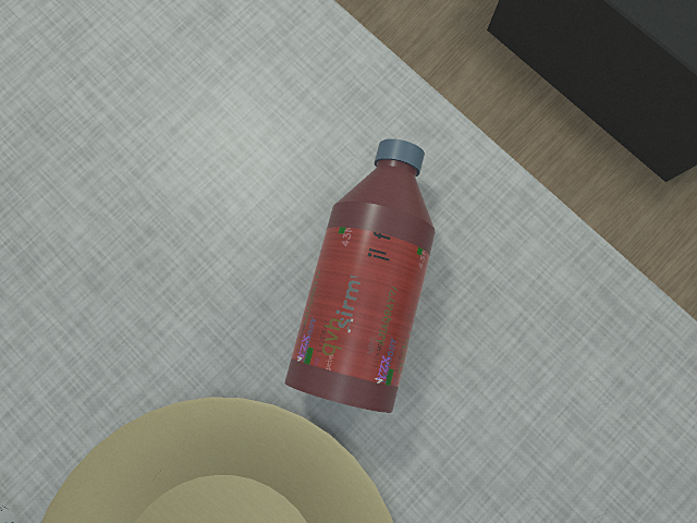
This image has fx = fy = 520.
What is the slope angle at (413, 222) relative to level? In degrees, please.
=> 32°.
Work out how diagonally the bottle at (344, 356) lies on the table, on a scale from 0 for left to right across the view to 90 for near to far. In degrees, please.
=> 75°.
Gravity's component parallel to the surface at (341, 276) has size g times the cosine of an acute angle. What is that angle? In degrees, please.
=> 63°.
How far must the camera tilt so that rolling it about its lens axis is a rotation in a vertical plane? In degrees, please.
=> 80°.
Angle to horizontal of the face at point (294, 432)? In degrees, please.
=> 11°.
